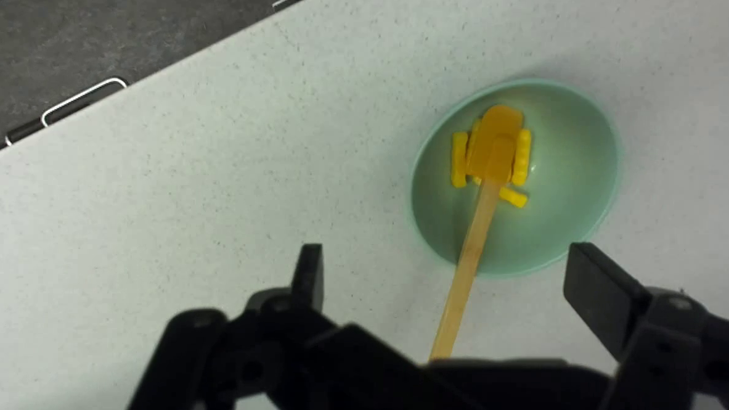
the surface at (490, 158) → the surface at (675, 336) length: 0.30 m.
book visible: No.
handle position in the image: (466, 267)
